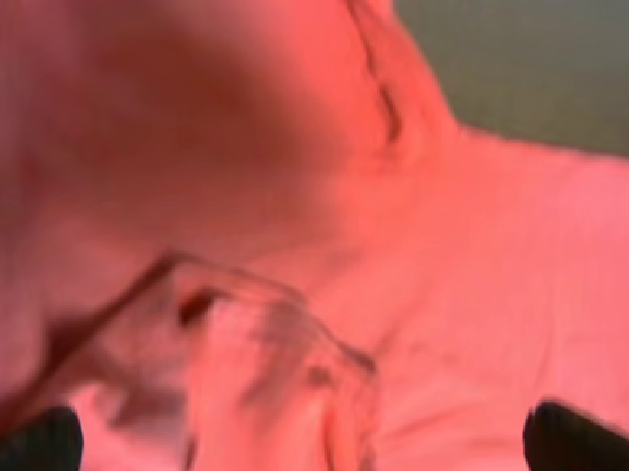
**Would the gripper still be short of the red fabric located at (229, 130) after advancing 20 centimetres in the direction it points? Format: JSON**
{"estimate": false}

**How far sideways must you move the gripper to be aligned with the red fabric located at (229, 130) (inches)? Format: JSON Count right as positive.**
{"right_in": -1.2}

